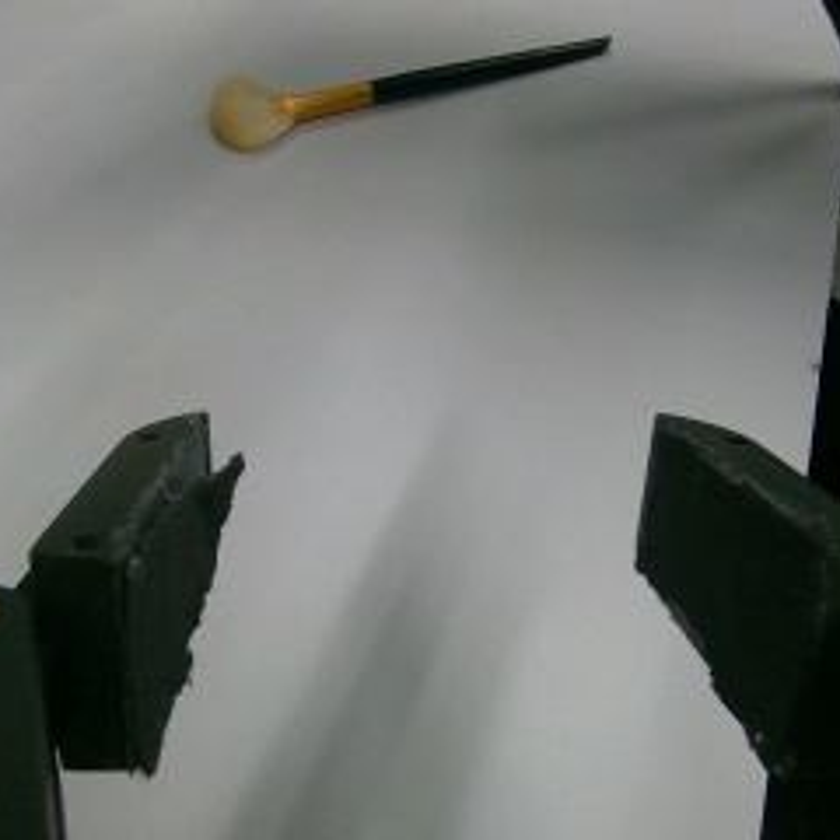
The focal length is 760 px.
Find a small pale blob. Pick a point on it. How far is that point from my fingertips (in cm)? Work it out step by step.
Where the fingertips would meet: pixel (433, 463), depth ≈ 11.2 cm
Small pale blob: pixel (246, 124), depth ≈ 23.6 cm
Ahead = object depth - fingertip depth = 23.6 - 11.2 = 12.4 cm
Right of the fingertips ≈ -4.6 cm
Down from the fingertips ≈ -9.9 cm
Straight-line distance = √(ahead² + right² + down²) = √(12.4² + (-4.6)² + (-9.9)²) = 16.5 cm
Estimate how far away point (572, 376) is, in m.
0.207
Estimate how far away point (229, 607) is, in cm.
16.3
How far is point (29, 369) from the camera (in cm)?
19.0
